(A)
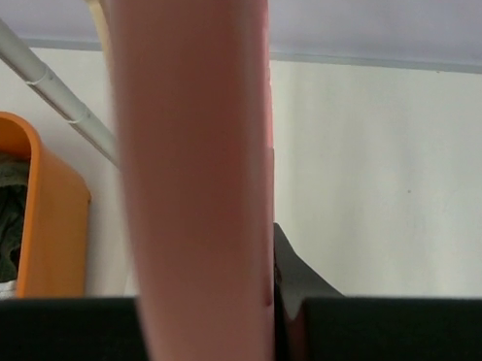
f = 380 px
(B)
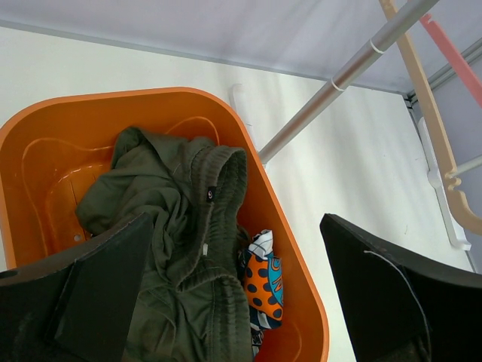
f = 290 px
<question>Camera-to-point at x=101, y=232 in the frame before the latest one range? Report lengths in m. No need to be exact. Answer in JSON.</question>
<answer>{"value_m": 0.59}</answer>
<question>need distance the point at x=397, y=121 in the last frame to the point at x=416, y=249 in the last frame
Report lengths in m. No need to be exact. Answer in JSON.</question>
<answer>{"value_m": 0.36}</answer>
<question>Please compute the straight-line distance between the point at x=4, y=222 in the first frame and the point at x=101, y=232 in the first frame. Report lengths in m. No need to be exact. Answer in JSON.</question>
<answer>{"value_m": 0.13}</answer>
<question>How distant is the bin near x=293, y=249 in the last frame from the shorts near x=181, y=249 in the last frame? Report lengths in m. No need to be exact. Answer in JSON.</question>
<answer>{"value_m": 0.13}</answer>
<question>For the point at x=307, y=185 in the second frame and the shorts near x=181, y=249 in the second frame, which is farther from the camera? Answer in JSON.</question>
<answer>{"value": "point at x=307, y=185 in the second frame"}</answer>
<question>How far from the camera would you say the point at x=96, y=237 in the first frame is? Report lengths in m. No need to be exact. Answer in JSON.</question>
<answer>{"value_m": 0.58}</answer>
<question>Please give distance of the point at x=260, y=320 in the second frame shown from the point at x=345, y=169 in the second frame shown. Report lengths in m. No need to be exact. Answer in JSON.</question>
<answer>{"value_m": 0.42}</answer>
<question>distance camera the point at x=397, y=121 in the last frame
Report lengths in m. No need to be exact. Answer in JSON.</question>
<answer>{"value_m": 0.81}</answer>
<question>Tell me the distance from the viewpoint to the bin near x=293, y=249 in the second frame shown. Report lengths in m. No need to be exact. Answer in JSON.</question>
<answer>{"value_m": 0.35}</answer>
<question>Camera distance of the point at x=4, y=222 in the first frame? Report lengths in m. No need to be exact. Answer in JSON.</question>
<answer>{"value_m": 0.48}</answer>
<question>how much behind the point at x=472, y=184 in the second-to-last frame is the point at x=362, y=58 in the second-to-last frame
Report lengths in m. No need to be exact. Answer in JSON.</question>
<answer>{"value_m": 0.10}</answer>
